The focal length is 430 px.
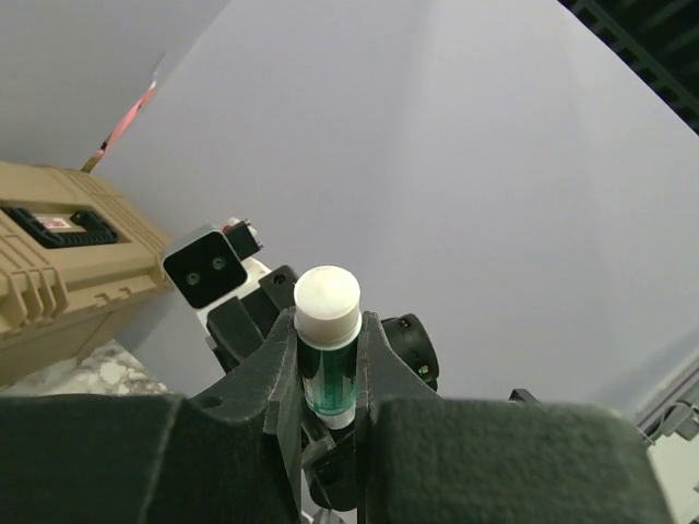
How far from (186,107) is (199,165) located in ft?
0.348

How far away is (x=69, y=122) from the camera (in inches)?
26.21

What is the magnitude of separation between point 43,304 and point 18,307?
37 mm

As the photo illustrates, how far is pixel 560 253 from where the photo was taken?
0.733 m

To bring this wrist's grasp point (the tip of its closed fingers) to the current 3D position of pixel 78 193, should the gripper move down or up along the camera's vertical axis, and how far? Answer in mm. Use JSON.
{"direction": "up", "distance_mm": 124}

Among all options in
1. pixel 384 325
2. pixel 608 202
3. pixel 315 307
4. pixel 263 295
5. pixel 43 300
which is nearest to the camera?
pixel 315 307

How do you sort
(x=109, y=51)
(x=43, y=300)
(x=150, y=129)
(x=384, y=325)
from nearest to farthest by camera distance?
(x=384, y=325), (x=43, y=300), (x=109, y=51), (x=150, y=129)

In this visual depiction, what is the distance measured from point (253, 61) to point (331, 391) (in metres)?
0.757

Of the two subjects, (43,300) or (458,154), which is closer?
(43,300)

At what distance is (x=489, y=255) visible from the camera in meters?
0.742

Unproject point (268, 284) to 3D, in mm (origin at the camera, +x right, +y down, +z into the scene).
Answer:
(-50, 10, 251)

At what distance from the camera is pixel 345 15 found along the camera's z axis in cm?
73.5

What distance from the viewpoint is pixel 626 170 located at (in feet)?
2.335

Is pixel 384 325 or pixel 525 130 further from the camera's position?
pixel 525 130

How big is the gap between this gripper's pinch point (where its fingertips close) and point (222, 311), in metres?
0.117

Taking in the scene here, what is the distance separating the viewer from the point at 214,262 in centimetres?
27.1

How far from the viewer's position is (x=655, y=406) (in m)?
0.735

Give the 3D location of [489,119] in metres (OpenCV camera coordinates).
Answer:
(0.232, -0.251, 0.724)

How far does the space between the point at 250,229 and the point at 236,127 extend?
547mm

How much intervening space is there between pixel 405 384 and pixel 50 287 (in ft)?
1.509

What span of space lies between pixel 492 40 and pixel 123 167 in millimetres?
687

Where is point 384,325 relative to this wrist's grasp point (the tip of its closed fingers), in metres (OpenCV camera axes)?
(0.031, 0.027, 0.184)

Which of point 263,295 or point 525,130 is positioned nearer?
point 263,295

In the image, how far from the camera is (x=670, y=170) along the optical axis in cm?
70.6

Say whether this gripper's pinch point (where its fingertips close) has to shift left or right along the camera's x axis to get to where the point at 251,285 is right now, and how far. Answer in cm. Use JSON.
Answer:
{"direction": "left", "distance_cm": 5.9}

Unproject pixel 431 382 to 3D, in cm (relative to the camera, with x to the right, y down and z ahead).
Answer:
(6.2, 9.0, 33.5)

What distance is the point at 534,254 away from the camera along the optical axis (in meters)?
0.736
